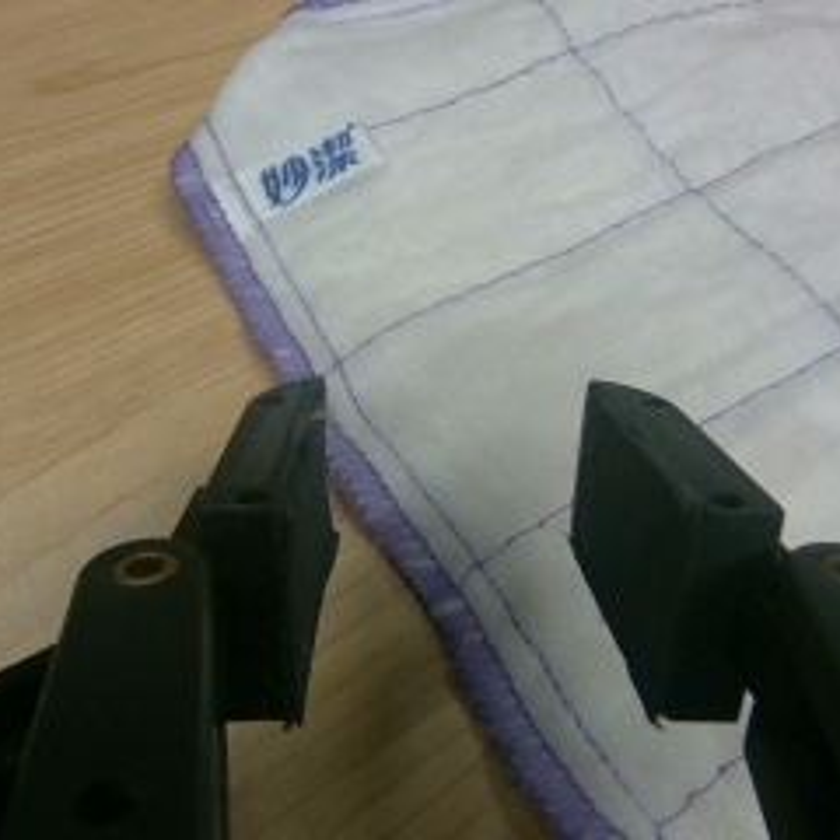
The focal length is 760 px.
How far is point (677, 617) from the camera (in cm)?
7.4
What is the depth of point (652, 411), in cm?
9.1
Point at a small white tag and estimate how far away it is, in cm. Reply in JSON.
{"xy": [295, 180], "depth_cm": 16.2}
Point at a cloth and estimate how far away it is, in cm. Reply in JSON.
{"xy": [757, 208], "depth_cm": 16.0}
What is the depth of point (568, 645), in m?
0.118
